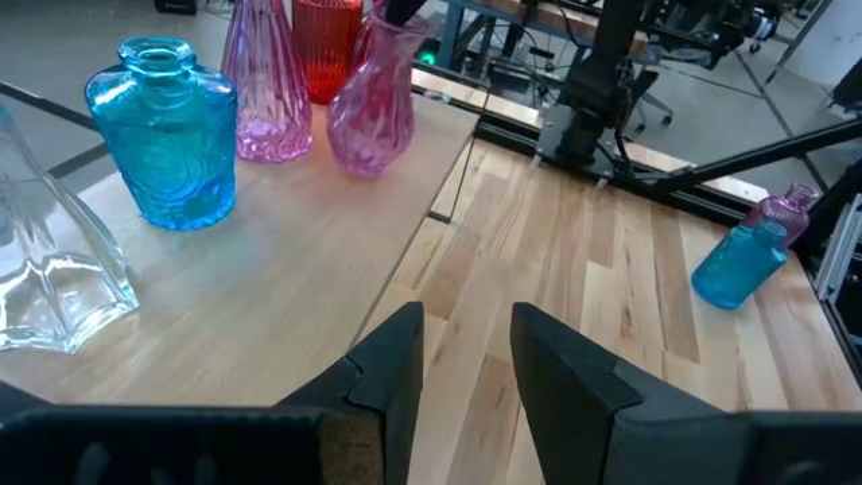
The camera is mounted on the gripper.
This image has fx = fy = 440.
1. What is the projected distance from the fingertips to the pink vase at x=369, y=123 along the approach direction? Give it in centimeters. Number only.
20.0
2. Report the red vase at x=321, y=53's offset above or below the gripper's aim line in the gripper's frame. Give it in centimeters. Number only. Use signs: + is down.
-8.4
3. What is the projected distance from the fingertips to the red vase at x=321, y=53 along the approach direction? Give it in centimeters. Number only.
31.1
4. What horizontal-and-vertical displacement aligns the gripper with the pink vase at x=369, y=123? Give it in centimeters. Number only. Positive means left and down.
[+5.3, -3.4]
